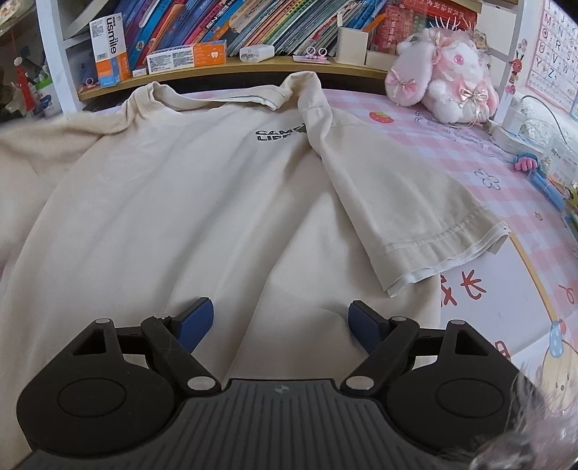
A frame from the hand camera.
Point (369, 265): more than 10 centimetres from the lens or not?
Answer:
Yes.
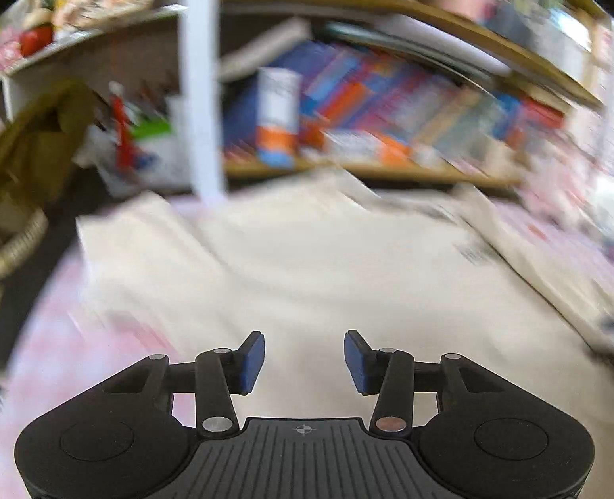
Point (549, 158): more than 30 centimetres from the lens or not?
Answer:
Yes.
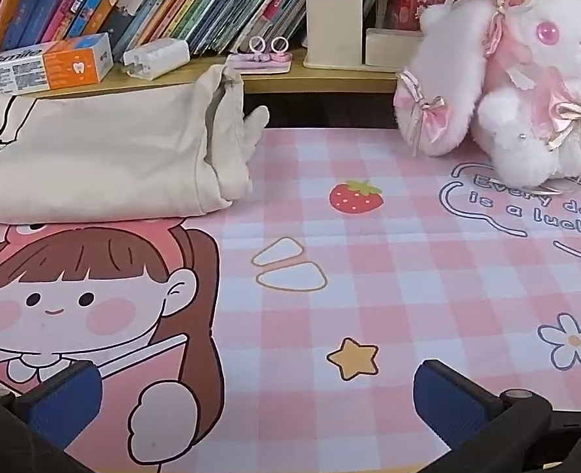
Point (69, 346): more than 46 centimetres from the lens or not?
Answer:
No.
